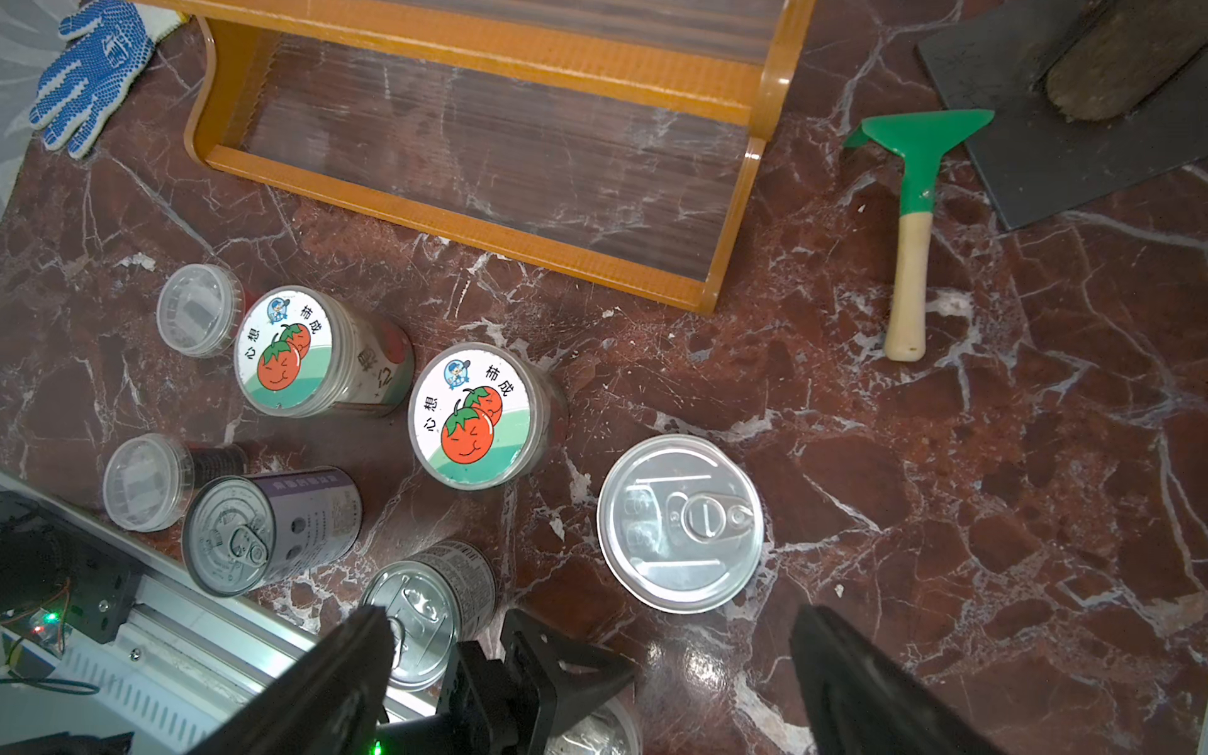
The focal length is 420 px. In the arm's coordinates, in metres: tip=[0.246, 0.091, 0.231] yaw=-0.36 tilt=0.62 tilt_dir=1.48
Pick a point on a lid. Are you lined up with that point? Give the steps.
Lid: at (681, 512)
Spot straight below the gripper: (636, 525)
Error right in the image ≈ 0.021 m
Error up in the image ≈ 0.007 m
Image right, in the arm's axes = (cos(yaw), sin(yaw)) = (cos(-0.36), sin(-0.36)) = (0.936, -0.352)
Image up, in the arm's axes = (-sin(yaw), cos(yaw)) = (0.352, 0.936)
Move = error right · image right + error up · image up = 0.021 · (0.936, -0.352) + 0.007 · (0.352, 0.936) = (0.022, -0.001) m
Goal = tip + move = (0.246, 0.091) + (0.022, -0.001) = (0.268, 0.090) m
Distance to move = √(0.022² + (-0.001)²) = 0.022 m
Lined up (within 0.02 m)? 0.022 ≥ 0.02, so no
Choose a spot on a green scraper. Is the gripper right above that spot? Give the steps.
Green scraper: at (916, 134)
Spot straight below the gripper: (636, 525)
Error right in the image ≈ 0.173 m
Error up in the image ≈ 0.218 m
Image right, in the arm's axes = (cos(yaw), sin(yaw)) = (cos(-0.36), sin(-0.36)) = (0.936, -0.352)
Image up, in the arm's axes = (-sin(yaw), cos(yaw)) = (0.352, 0.936)
Move = error right · image right + error up · image up = 0.173 · (0.936, -0.352) + 0.218 · (0.352, 0.936) = (0.239, 0.143) m
Goal = tip + move = (0.246, 0.091) + (0.239, 0.143) = (0.485, 0.234) m
Distance to move = √(0.239² + 0.143²) = 0.279 m
Lined up (within 0.02 m)? 0.279 ≥ 0.02, so no
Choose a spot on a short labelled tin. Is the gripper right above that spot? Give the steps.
Short labelled tin: at (270, 525)
Spot straight below the gripper: (636, 525)
Error right in the image ≈ -0.244 m
Error up in the image ≈ -0.015 m
Image right, in the arm's axes = (cos(yaw), sin(yaw)) = (cos(-0.36), sin(-0.36)) = (0.936, -0.352)
Image up, in the arm's axes = (-sin(yaw), cos(yaw)) = (0.352, 0.936)
Move = error right · image right + error up · image up = -0.244 · (0.936, -0.352) + (-0.015) · (0.352, 0.936) = (-0.234, 0.072) m
Goal = tip + move = (0.246, 0.091) + (-0.234, 0.072) = (0.012, 0.163) m
Distance to move = √((-0.234)² + 0.072²) = 0.245 m
Lined up (within 0.02 m)? 0.245 ≥ 0.02, so no
